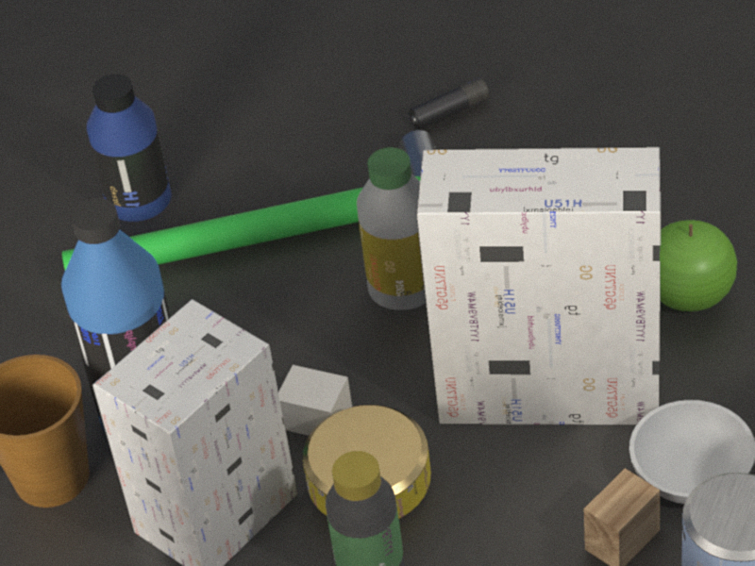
**I want to know how far the cup at (54,450) is from the box at (198,437). Answer in a sentence.**
The straight-line distance between the cup at (54,450) and the box at (198,437) is 0.5 feet.

**Please determine how far apart the bottle at (362,513) and the block at (622,519) are. Answer in a sentence.**
A straight line from the bottle at (362,513) to the block at (622,519) would be 0.6 feet long.

**Find the depth of the bottle at (362,513). Answer in a sentence.**
The scene depth at the bottle at (362,513) is 4.4 feet.

**is the box at (198,437) closer than 2.4 feet to the camera
Return a boolean.**
false

**How far is the cup at (54,450) from me, looking through this camera? Answer in a sentence.**
The range from the camera to the cup at (54,450) is 4.7 feet.

**how far between point (365,447) and point (747,225)
Answer in a sentence.**
Measured in 3D, the distance from point (365,447) to point (747,225) is 1.2 feet.

**Work out whether the block at (622,519) or point (747,225) is the more distant one. Answer in a sentence.**
Between the block at (622,519) and point (747,225), the one lying at greater depth is point (747,225).

**Next, the distance between point (8,197) and point (166,476). Answer in a sentence.**
The distance separating point (8,197) and point (166,476) is roughly 1.4 feet.

